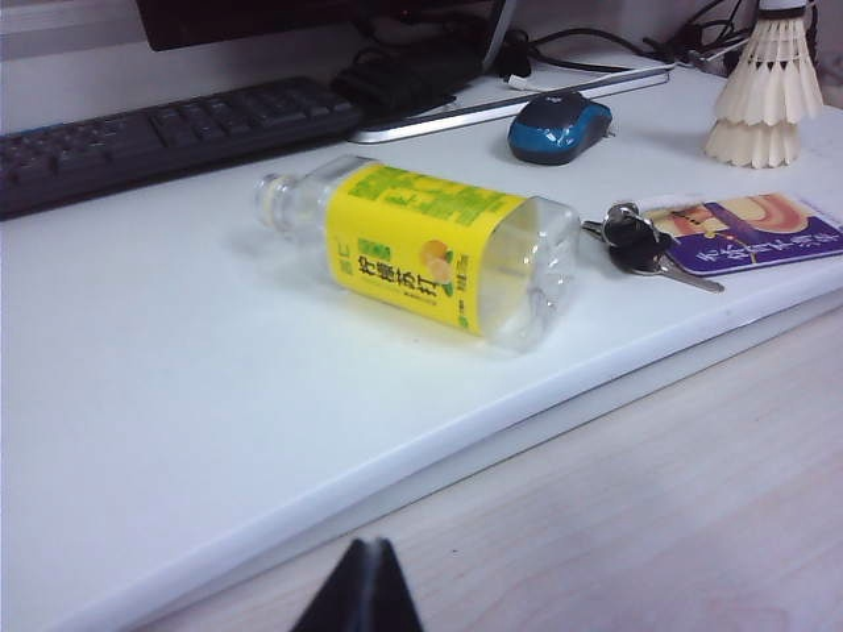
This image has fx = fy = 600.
- Could you check if the keyboard near [62, 163] is to the left or right of the purple card in this image?
- Left
- In the picture, does the white feather shuttlecock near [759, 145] sit to the left or to the right of the jaws of the gripper?
- Right
